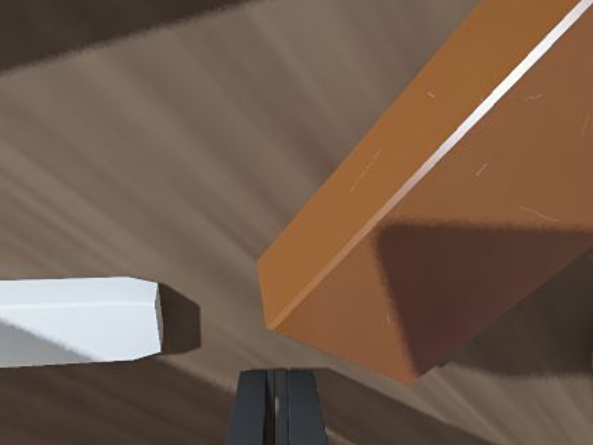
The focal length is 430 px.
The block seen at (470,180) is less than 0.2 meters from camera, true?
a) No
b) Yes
b
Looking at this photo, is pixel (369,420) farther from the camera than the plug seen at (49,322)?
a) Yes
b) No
a
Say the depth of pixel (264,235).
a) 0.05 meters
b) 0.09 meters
b
